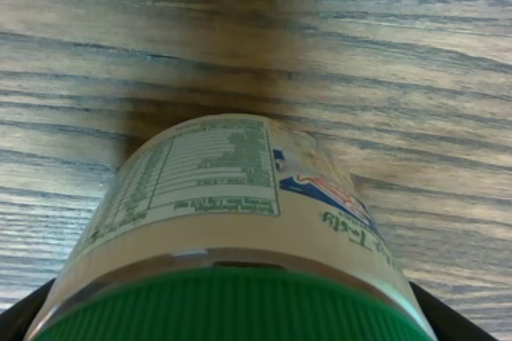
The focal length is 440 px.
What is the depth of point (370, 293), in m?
0.07
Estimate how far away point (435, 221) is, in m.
0.12
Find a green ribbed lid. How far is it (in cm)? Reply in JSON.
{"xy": [207, 325], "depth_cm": 5.5}
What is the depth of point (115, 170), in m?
0.11
